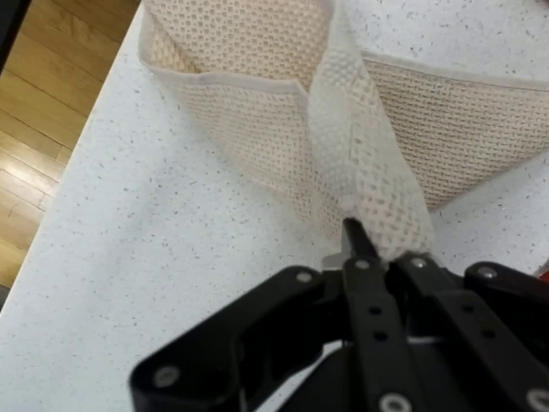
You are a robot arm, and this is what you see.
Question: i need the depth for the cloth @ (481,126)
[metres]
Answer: 0.283 m

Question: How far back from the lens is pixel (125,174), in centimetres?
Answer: 33.2 cm

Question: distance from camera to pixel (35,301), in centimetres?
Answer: 39.0 cm

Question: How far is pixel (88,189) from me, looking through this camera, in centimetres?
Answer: 34.0 cm

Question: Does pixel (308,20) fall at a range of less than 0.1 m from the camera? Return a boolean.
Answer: false

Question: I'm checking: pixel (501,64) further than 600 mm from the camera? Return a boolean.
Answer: false

